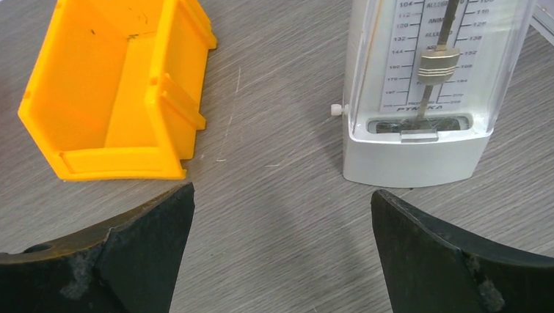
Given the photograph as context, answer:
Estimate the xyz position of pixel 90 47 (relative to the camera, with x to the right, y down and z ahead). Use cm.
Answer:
(-17.6, -10.4, 30.5)

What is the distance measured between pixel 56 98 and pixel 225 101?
14.0 centimetres

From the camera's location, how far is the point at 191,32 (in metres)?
0.281

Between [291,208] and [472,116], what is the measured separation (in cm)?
14.0

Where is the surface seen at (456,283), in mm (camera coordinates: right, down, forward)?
(44, 31, 75)

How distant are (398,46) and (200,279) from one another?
0.215 m

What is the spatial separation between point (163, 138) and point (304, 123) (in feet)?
0.373

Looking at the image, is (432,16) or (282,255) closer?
(432,16)

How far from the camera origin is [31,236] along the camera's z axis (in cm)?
30.4

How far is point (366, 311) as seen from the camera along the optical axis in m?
0.213

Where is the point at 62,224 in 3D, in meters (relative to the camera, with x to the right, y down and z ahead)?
(-0.201, 0.064, 0.300)

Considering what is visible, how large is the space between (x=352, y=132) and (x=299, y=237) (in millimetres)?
96

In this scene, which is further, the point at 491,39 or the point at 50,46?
the point at 50,46

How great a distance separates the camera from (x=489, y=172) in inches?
8.76

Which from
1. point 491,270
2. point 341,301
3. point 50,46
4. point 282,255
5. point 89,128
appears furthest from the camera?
point 89,128

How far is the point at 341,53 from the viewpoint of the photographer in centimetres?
28.7

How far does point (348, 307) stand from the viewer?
8.51 inches

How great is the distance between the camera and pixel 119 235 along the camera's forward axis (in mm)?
88

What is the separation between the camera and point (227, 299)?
0.784 ft

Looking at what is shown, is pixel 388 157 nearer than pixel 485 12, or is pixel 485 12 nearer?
pixel 485 12

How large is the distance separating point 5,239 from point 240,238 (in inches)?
9.43

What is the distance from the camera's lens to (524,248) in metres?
0.202

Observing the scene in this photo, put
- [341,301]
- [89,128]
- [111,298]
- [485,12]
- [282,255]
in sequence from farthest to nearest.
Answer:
1. [89,128]
2. [282,255]
3. [341,301]
4. [485,12]
5. [111,298]
